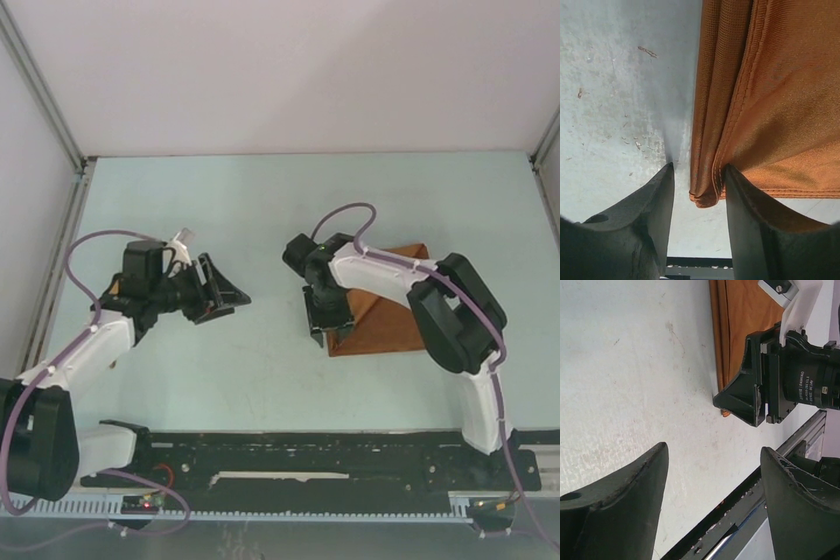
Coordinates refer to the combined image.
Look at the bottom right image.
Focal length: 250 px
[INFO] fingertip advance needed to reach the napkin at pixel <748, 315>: 0.26 metres.
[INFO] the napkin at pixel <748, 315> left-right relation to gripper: Right.
